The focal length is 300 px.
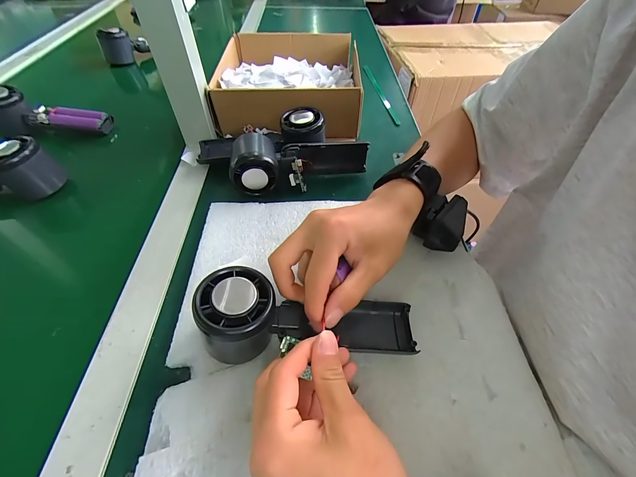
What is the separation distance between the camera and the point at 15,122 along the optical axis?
440 mm

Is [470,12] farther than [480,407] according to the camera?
Yes

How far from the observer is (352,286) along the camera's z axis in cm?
21.6

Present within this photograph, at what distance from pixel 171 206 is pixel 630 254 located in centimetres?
40.5

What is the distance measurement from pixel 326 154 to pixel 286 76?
0.491ft

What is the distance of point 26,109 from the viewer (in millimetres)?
440

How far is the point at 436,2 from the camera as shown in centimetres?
105.2

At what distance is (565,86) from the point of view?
247 millimetres

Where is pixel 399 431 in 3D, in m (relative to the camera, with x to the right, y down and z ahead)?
(0.055, 0.133, 0.209)

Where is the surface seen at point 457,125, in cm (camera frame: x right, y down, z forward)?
(16.1, -13.1, 35.2)

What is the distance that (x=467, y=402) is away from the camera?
219 mm

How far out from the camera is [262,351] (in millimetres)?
241

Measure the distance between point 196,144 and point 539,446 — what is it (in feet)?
1.552

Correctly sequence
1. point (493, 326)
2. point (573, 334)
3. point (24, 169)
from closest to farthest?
point (573, 334) → point (493, 326) → point (24, 169)

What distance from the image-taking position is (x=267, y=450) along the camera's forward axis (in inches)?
5.75

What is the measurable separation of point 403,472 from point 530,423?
12.4 centimetres

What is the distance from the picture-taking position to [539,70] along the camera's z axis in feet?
0.848

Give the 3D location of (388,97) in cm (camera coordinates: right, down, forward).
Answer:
(12.3, -24.6, 52.9)

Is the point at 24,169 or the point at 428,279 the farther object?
the point at 24,169

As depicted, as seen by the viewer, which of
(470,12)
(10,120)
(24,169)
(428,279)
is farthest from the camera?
(470,12)

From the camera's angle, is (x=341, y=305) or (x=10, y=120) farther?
(x=10, y=120)

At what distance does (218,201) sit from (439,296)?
250 millimetres

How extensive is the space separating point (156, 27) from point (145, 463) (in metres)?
0.394
